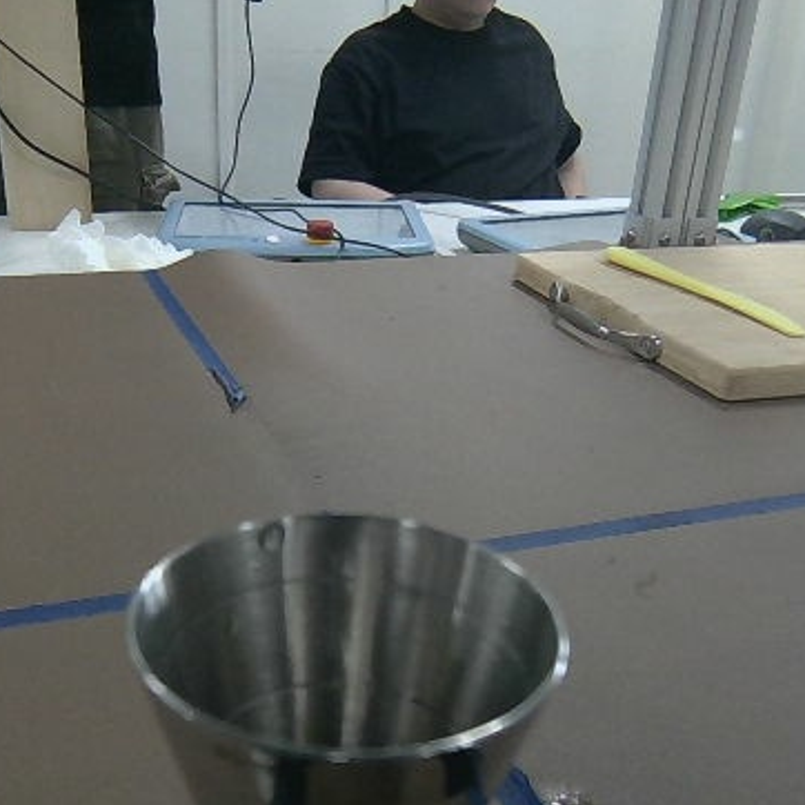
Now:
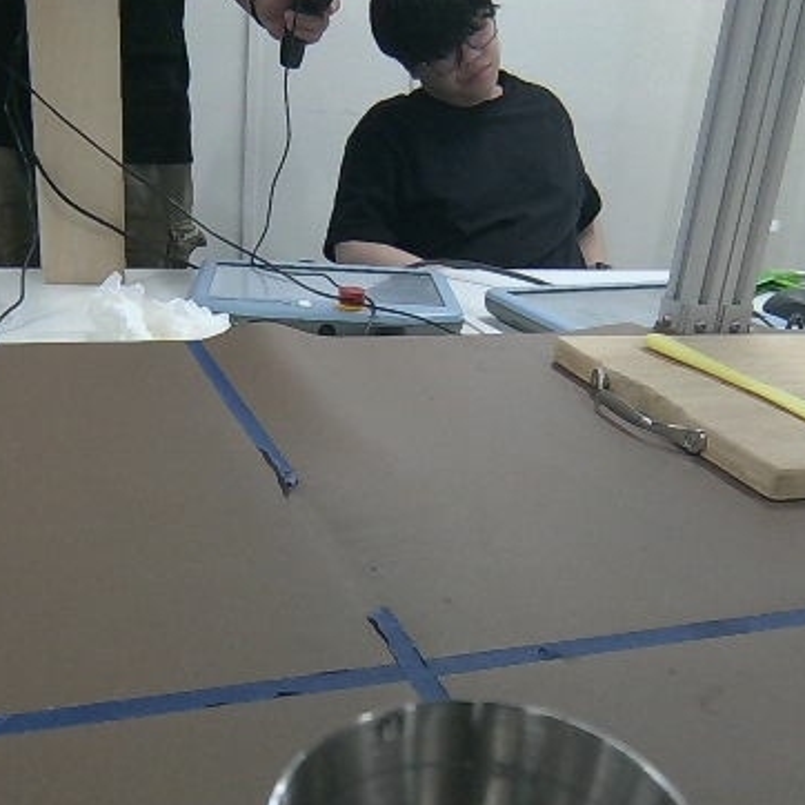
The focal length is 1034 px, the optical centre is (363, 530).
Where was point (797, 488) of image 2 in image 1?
[749, 388]
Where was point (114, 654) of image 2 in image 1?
[50, 562]
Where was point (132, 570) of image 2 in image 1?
[73, 484]
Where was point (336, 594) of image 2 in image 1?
[278, 500]
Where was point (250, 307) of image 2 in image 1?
[216, 244]
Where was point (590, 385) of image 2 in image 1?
[549, 300]
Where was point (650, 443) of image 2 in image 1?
[607, 353]
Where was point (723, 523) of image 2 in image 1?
[674, 424]
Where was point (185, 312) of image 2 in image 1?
[147, 248]
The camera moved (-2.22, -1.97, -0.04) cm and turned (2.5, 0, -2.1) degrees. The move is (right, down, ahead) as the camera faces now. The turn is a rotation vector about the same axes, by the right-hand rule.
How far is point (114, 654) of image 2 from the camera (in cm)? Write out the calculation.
In image 1: (50, 562)
Lens distortion: small
With the camera's turn undone = (50, 562) rotated by (-2.5, 0, 2.1) degrees = (48, 596)
Parallax in x = 48 - 114 = -66 px
Pixels from centre = 48 - 363 = -315 px
Depth = (focal length * move right - pixels from centre * move ahead) / parallax = (1034 * (-2.22) - (-315) * (-0.04)) / (-66) = (-2295.48 - 12.6) / (-66) = -2308.08 / (-66) = 35.0 cm
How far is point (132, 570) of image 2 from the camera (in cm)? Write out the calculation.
In image 1: (73, 484)
Lens distortion: small
With the camera's turn undone = (73, 484) rotated by (-2.5, 0, 2.1) degrees = (74, 519)
Parallax in x = 74 - 132 = -58 px
Pixels from centre = 74 - 363 = -289 px
Depth = (focal length * move right - pixels from centre * move ahead) / parallax = (1034 * (-2.22) - (-289) * (-0.04)) / (-58) = (-2295.48 - 11.56) / (-58) = -2307.04 / (-58) = 39.8 cm
